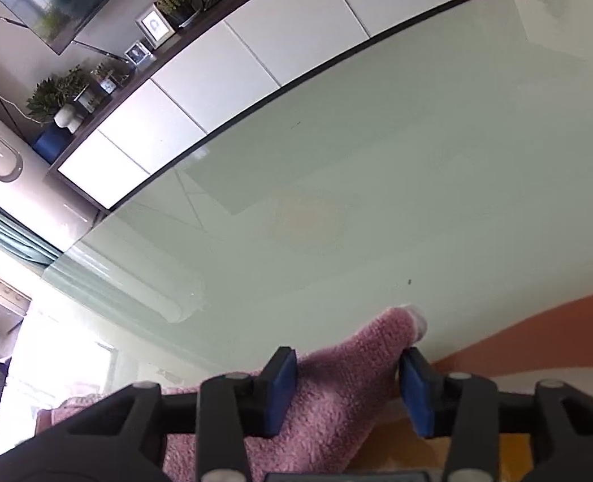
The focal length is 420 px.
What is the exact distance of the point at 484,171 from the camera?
0.188m

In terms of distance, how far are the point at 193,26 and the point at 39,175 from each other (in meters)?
1.183

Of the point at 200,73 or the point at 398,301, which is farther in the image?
the point at 200,73

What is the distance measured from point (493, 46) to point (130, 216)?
39.3cm

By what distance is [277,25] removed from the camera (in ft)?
4.359

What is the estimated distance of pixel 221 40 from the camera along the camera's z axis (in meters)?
1.382

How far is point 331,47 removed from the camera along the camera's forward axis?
1387 mm

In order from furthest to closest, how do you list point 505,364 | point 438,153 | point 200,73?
point 200,73 → point 438,153 → point 505,364

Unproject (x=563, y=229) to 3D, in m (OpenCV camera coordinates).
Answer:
(0.107, -0.006, 0.146)

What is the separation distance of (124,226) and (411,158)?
0.338m

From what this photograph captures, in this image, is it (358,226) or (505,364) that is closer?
(505,364)

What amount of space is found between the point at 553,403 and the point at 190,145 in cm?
182.6

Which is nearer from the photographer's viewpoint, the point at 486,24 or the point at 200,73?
the point at 486,24

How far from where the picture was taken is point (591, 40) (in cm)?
18.8

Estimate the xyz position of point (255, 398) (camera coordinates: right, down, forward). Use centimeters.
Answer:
(-1.0, 3.6, 9.2)

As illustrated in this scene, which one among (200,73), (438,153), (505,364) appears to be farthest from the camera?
(200,73)

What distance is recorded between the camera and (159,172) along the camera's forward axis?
1870 mm

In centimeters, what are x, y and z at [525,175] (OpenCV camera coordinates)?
(10.4, -3.1, 17.2)

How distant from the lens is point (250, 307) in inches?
9.40

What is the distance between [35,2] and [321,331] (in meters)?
1.994

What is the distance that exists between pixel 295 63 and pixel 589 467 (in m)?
1.554

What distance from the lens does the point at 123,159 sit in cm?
183.0

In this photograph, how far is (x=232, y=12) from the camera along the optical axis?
1.297m
